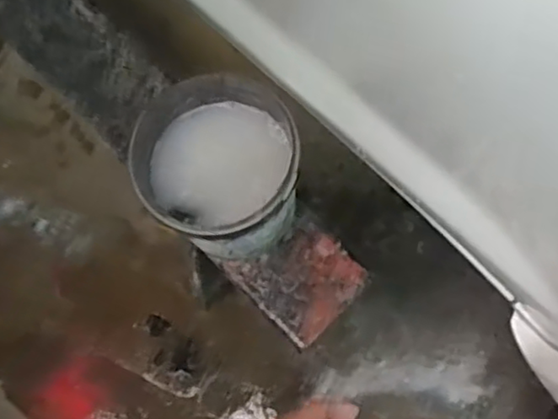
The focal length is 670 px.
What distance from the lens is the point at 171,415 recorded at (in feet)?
4.897

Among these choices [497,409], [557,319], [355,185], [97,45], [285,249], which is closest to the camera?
[557,319]

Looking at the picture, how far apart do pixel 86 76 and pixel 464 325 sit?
926 millimetres

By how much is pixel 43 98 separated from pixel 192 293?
2.008 ft

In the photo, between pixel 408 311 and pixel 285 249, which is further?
pixel 408 311

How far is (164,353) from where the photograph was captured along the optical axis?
4.924ft

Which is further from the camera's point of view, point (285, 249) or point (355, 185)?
point (355, 185)

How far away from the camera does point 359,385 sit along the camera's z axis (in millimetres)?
1419

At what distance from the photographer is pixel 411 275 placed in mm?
1510

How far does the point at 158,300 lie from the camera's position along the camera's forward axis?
161.6 centimetres

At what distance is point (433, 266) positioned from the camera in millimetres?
1497

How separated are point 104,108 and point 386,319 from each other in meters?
0.760

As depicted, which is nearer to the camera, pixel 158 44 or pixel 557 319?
pixel 557 319

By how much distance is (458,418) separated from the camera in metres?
1.395

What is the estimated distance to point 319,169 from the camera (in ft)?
5.191

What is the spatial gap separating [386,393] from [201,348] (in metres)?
0.411

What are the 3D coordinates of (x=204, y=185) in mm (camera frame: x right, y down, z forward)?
(-105, -33, 949)

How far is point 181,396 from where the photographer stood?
58.04 inches

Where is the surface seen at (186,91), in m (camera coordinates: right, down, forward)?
(-0.136, -0.174, 0.993)

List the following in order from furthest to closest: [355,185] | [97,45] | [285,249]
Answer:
[355,185] → [97,45] → [285,249]

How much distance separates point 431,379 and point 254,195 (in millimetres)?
701

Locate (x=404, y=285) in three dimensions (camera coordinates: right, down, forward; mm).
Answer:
(283, 172, 1512)

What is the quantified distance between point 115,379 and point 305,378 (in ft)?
1.520
